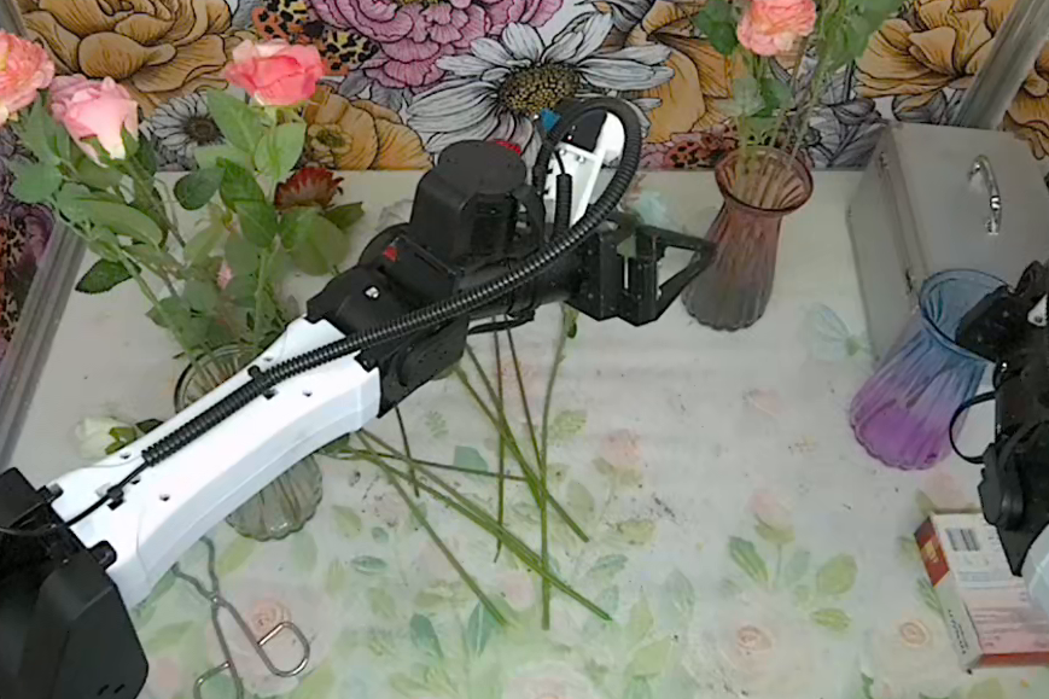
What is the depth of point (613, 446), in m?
0.985
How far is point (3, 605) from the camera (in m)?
0.470
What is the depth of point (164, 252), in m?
0.719
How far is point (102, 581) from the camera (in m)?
0.423
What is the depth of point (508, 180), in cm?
55.8
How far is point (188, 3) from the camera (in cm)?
107.3
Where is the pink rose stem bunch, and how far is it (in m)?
(74, 138), 0.666 m
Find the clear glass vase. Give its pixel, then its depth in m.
(285, 510), 0.902 m
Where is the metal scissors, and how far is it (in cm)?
(217, 697), 82.5 cm
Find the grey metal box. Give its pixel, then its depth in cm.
(915, 208), 99.5 cm
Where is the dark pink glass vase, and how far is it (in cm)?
(755, 185), 98.2 cm
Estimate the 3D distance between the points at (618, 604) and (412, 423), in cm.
28.4
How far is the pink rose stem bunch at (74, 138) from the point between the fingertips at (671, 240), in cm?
45.0
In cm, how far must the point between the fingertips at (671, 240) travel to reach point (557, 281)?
12.3
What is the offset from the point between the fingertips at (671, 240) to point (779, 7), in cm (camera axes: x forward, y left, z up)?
11.3, -12.0, 21.0
